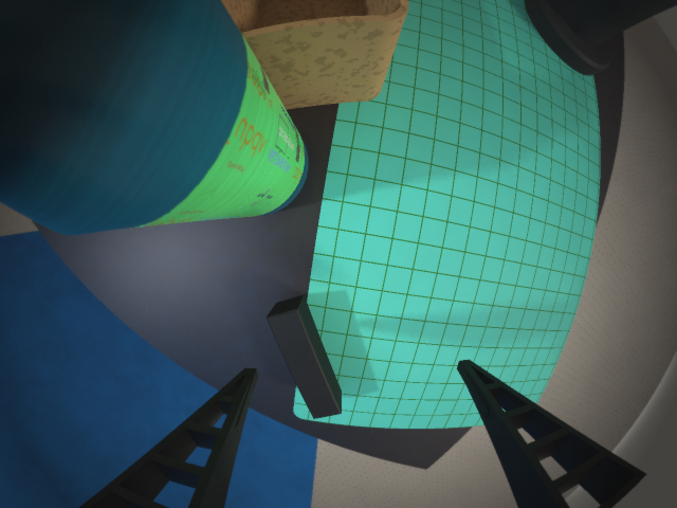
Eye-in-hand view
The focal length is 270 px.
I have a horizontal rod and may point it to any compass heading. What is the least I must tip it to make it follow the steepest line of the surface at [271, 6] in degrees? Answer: 0 deg
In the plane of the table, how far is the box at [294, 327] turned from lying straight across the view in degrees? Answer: 72 deg
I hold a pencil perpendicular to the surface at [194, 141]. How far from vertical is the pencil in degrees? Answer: 90 deg
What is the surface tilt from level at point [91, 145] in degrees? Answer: 65 deg
